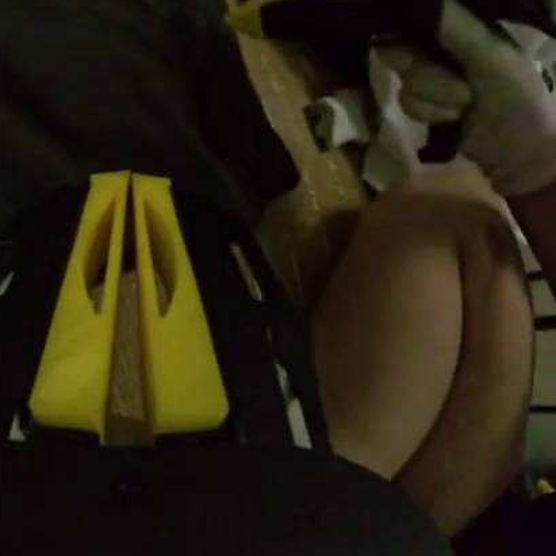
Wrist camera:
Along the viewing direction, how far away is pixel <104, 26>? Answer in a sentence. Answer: Pixel <104, 26> sits 20.5 centimeters from the camera.
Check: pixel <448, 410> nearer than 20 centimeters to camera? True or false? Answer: false
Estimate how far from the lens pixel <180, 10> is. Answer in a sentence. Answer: The depth of pixel <180, 10> is 25.5 centimeters.
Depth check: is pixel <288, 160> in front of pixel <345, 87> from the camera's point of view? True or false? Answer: true
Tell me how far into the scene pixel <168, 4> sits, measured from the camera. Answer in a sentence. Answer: Pixel <168, 4> is at a depth of 24.6 centimeters.
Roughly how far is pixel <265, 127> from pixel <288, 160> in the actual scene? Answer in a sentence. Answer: A straight line from pixel <265, 127> to pixel <288, 160> would be 3.6 centimeters long.
